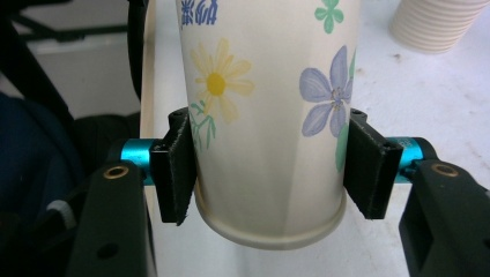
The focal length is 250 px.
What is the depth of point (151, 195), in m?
0.193
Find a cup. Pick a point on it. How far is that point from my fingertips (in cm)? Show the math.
Where the fingertips would meet: pixel (264, 152), depth ≈ 11.2 cm
Cup: pixel (268, 115), depth ≈ 7.3 cm
Ahead = object depth − fingertip depth = 7.3 − 11.2 = -3.9 cm
Right of the fingertips ≈ -0.2 cm
Down from the fingertips ≈ -1.3 cm
Straight-line distance = √(ahead² + right² + down²) = √((-3.9)² + (-0.2)² + (-1.3)²) = 4.1 cm
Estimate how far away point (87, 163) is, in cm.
31.2
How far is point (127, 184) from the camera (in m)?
0.066
